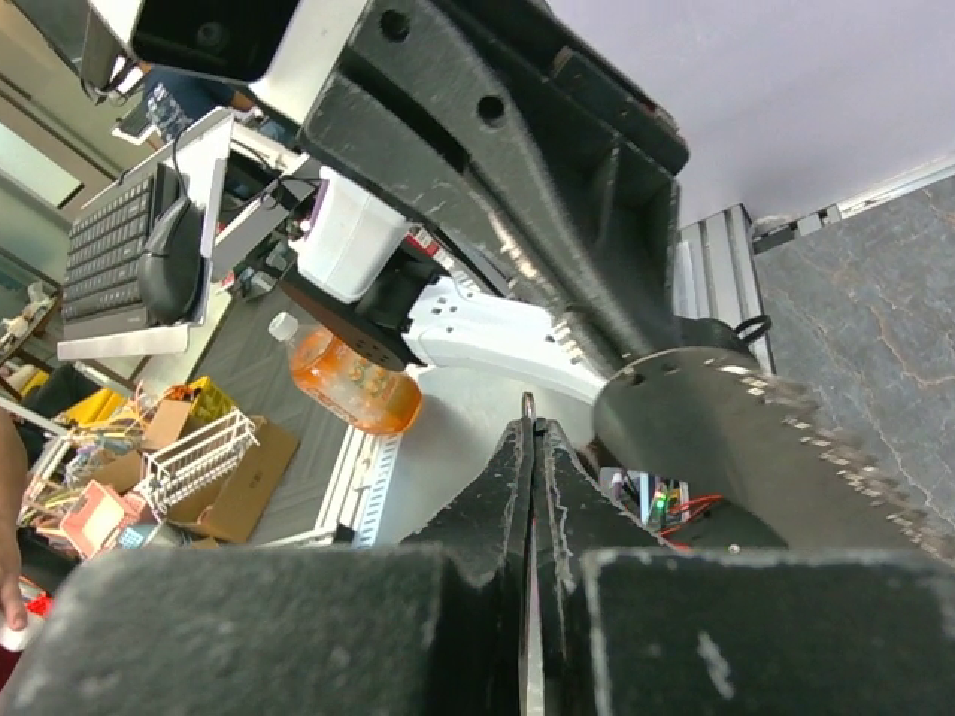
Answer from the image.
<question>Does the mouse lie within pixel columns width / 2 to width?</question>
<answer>no</answer>
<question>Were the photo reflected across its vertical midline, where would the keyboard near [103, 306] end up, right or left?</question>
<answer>right</answer>
